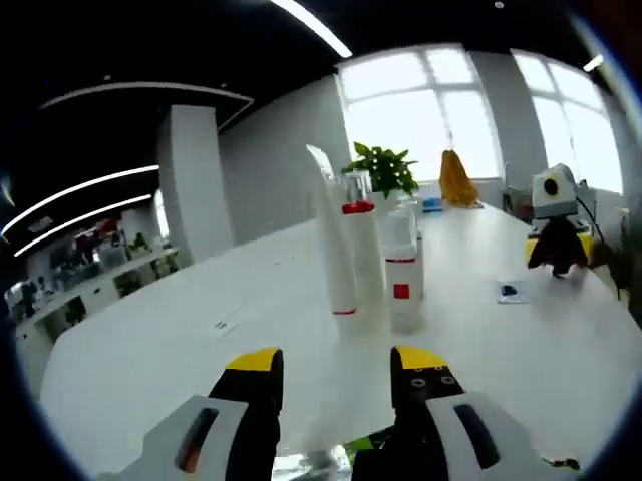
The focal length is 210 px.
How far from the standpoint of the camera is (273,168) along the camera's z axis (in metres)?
2.805

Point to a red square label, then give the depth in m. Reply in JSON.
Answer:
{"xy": [401, 292], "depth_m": 0.187}

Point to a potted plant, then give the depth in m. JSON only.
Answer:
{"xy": [381, 165], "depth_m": 0.878}

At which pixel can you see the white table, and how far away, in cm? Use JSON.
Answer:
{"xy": [162, 351], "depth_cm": 20.7}

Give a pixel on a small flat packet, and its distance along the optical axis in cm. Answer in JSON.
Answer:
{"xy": [507, 293], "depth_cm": 20.8}

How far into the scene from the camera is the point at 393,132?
205.6 centimetres

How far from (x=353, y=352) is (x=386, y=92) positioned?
2676 mm

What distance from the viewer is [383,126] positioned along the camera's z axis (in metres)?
2.077

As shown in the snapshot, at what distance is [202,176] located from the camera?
2153 millimetres

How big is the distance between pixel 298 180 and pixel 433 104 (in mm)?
1970

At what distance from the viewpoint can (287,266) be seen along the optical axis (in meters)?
0.513

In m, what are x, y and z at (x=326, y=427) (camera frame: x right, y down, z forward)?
(-0.004, 0.124, 0.113)

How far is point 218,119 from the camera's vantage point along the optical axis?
8.689ft

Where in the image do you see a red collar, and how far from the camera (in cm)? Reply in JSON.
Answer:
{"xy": [358, 208], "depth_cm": 24.3}

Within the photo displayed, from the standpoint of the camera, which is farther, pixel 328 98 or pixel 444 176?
pixel 328 98

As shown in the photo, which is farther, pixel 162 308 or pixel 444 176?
pixel 444 176

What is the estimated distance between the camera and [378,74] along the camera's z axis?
1.838 metres

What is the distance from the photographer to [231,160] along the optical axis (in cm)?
311.4

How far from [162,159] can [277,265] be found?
9.053 feet

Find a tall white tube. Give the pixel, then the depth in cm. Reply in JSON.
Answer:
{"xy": [331, 242], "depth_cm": 18.4}

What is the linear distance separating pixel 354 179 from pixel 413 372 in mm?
218

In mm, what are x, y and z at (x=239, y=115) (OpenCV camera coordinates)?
(-1558, -2313, 2781)

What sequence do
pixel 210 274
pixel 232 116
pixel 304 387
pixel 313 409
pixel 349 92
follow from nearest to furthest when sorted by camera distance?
pixel 313 409
pixel 304 387
pixel 210 274
pixel 349 92
pixel 232 116
